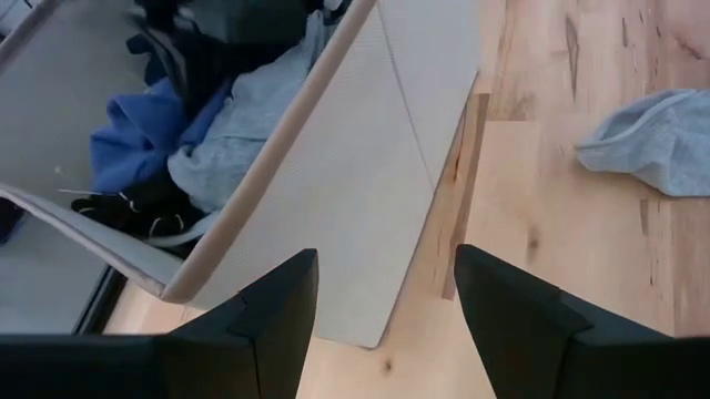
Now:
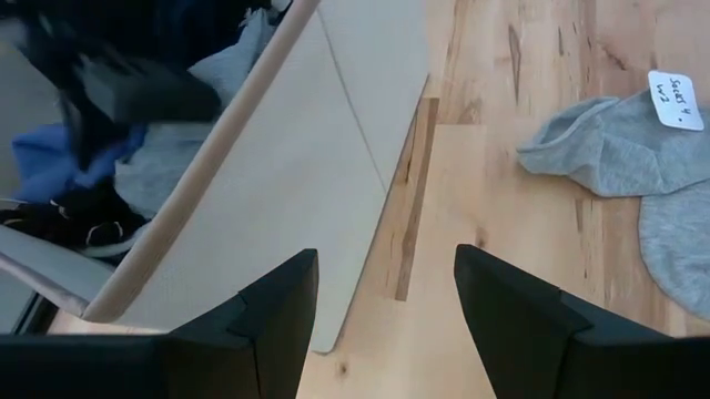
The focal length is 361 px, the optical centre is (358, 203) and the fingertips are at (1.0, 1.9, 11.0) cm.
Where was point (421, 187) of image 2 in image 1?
[469, 185]
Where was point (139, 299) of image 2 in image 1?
[209, 284]
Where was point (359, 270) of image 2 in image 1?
[406, 267]
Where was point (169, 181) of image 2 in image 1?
[231, 176]
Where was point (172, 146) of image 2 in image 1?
[235, 142]
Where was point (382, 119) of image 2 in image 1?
[432, 115]
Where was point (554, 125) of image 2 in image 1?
[616, 121]
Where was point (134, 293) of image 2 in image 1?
[204, 278]
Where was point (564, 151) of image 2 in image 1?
[629, 147]
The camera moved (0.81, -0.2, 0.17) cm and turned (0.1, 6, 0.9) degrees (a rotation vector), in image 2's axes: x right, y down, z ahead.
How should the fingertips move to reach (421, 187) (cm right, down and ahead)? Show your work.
Match in image 1: (469, 185)
Lens distortion: small
Corrected for the turn = (469, 185) rotated by (-0.1, -6, -0.9) degrees = (428, 185)
Shift in x = 428 - 421 = 7 px, too small to triangulate
Depth by eye: about 31.9 cm
Right of the camera = (x - centre x) * depth / focal length = (421 - 358) * 31.9 / 361 = 5.6 cm
Down from the camera = (y - centre y) * depth / focal length = (187 - 203) * 31.9 / 361 = -1.4 cm
From the fingertips = (right, down, depth) - fingertips = (5.6, -1.4, 31.9) - (1.0, 1.9, 11.0) = (4.6, -3.3, 20.9) cm
Would the fingertips close on that exact spot? no
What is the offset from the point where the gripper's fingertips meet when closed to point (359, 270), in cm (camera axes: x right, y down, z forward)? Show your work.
Match in image 1: (406, 267)
Lens distortion: small
Corrected for the turn = (406, 267) rotated by (-0.1, -6, -0.9) degrees = (369, 267)
Shift in x = 369 - 359 = 10 px
Pixels from centre = 369 - 358 = 11 px
Depth = (focal length * move right - pixels from centre * move ahead) / shift = (361 * 0.81 - 11 * 0.17) / 10 = (292.41 - 1.87) / 10 = 290.54 / 10 = 29.1 cm
Right of the camera = (x - centre x) * depth / focal length = (359 - 358) * 29.1 / 361 = 0.1 cm
Down from the camera = (y - centre y) * depth / focal length = (270 - 203) * 29.1 / 361 = 5.4 cm
From the fingertips = (right, down, depth) - fingertips = (0.1, 5.4, 29.1) - (1.0, 1.9, 11.0) = (-0.9, 3.5, 18.1) cm
Would the fingertips close on that exact spot? no
